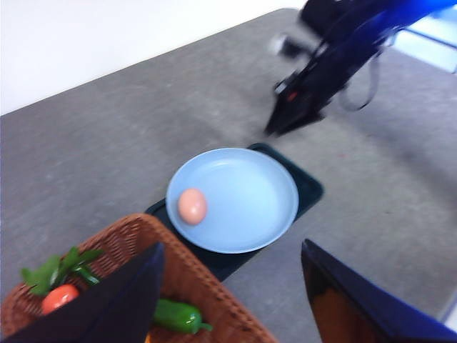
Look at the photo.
[request] Between the egg at (193, 209) and the plate at (250, 191), which one is actually smaller?
Options: the egg | the plate
[reply] the egg
[request] What is the camera-frame offset (left/right, up/down, forward/back) of the egg at (193, 209) relative to the plate at (250, 191)?
Options: 87 mm right / 22 mm up / 75 mm back | 87 mm left / 22 mm up / 75 mm back | 87 mm left / 22 mm down / 75 mm back | 87 mm right / 22 mm down / 75 mm back
[reply] 87 mm left / 22 mm down / 75 mm back
